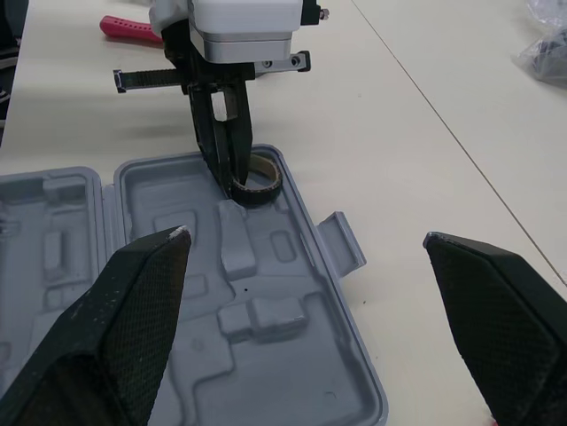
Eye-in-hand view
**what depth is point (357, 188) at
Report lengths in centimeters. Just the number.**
28.4

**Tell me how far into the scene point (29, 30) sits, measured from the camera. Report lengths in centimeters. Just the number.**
33.5

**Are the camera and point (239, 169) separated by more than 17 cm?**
yep

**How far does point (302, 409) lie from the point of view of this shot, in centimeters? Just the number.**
18.3

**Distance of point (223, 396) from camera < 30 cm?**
yep

